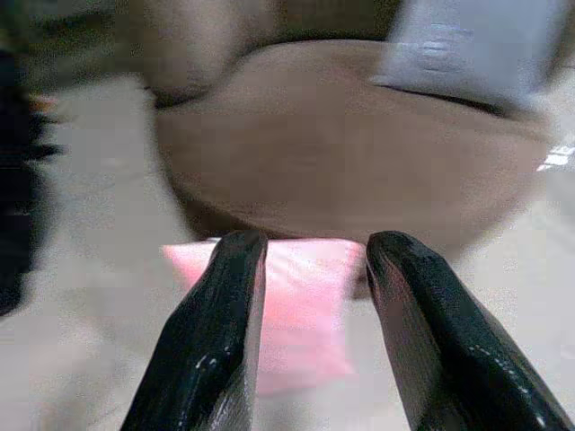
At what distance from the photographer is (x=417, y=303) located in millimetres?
66

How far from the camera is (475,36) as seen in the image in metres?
0.58

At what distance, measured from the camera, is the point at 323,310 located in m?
0.53

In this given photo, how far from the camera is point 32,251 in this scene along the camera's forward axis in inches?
33.77

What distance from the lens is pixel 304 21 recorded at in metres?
0.79

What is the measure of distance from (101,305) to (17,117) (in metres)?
0.55

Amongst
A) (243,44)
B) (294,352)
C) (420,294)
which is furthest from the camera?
(243,44)

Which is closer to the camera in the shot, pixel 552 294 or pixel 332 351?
pixel 332 351

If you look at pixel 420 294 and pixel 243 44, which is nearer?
pixel 420 294

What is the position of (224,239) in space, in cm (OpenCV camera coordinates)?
(-1.5, 0.7, 8.7)

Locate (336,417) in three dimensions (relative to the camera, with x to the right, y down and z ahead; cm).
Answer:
(9.9, 40.8, 70.1)

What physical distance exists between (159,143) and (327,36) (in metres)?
0.45

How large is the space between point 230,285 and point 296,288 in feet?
1.47

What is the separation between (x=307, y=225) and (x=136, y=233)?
56.2 cm

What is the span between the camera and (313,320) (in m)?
0.53

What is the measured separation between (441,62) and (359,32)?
0.891 feet

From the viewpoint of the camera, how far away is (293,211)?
541 mm

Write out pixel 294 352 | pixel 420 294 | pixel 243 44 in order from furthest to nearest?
pixel 243 44 > pixel 294 352 > pixel 420 294

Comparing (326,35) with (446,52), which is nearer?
(446,52)

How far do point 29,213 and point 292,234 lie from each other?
2.286 ft

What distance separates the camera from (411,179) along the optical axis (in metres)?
0.56

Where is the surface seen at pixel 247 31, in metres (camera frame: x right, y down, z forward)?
(-0.080, -0.371, 0.758)

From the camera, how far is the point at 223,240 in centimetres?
8.7
